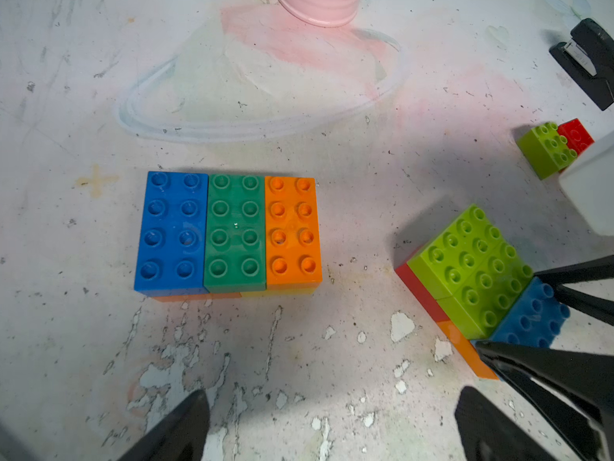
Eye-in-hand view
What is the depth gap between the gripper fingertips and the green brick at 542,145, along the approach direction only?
approximately 8.3 in

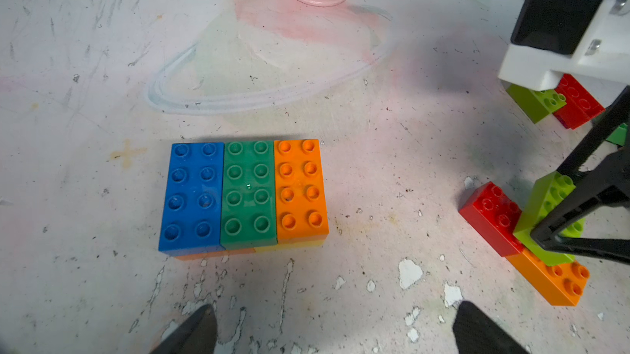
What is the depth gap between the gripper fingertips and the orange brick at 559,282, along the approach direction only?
approximately 2.8 in

